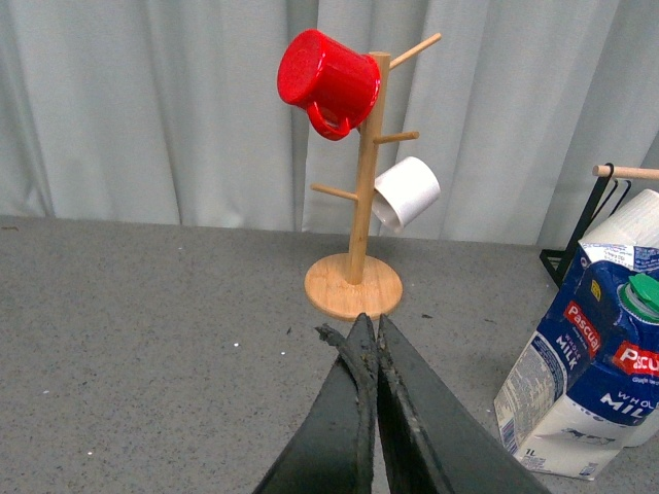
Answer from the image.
(1) Were both items moved onto the same ray from the camera without changing their distances, which would be the occluded one, the wooden mug tree or the red mug at (x=325, y=77)?
Solution: the wooden mug tree
(2) If a depth image from this camera shows near things brighter, would the wooden mug tree appear brighter than the red mug at (x=325, y=77)?
Solution: no
